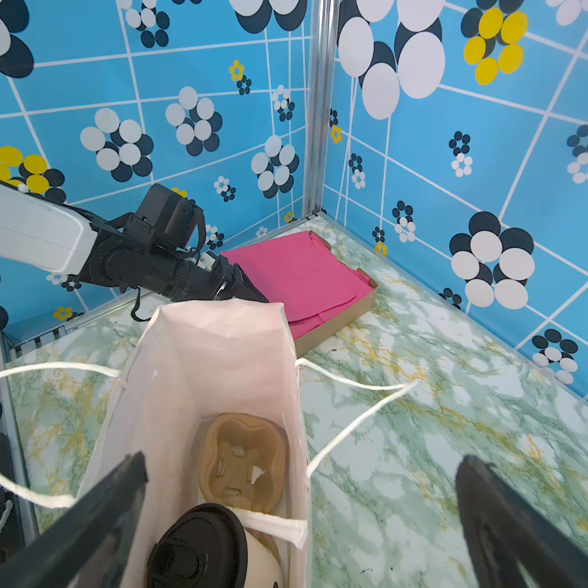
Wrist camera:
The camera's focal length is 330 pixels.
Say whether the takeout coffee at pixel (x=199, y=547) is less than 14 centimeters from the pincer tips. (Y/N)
N.
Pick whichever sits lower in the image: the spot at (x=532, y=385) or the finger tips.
The finger tips.
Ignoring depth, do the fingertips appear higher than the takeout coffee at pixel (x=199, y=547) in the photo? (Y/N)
Y.
